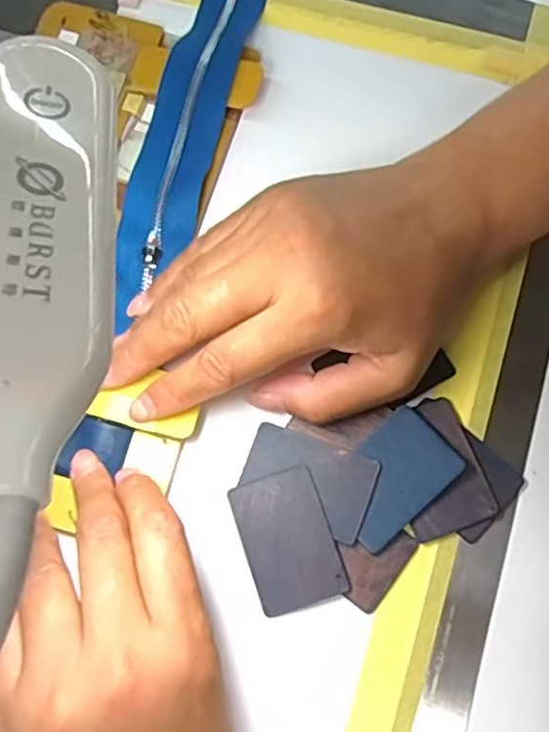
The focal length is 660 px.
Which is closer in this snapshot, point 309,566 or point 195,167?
point 309,566

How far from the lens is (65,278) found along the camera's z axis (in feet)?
0.39

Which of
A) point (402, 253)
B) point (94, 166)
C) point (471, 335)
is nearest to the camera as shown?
point (94, 166)

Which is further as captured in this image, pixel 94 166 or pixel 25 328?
pixel 94 166

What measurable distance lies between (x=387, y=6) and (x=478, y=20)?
0.146ft

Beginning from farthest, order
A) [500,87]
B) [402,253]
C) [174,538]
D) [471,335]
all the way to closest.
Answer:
[500,87] > [471,335] > [402,253] > [174,538]

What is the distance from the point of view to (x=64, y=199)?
127mm

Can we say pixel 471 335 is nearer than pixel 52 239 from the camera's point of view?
No

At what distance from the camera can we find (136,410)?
0.849 feet

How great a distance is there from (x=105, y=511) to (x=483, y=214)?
0.18 metres

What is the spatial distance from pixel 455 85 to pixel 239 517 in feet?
0.74

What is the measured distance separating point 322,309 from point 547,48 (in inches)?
7.76

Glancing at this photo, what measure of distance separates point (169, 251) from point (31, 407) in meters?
0.19

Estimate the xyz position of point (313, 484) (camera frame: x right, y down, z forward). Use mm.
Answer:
(16, 47, 264)

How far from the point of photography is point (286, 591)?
25.6 cm

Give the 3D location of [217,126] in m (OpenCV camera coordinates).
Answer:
(-0.026, -0.108, 0.301)

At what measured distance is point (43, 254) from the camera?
11.9 cm

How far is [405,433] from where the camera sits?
268 millimetres

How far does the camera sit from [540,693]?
245 mm

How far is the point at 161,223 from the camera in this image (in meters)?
0.29

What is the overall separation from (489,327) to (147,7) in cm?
23.0

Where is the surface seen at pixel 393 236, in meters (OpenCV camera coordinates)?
(0.043, -0.047, 0.243)

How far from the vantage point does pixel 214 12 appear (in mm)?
328
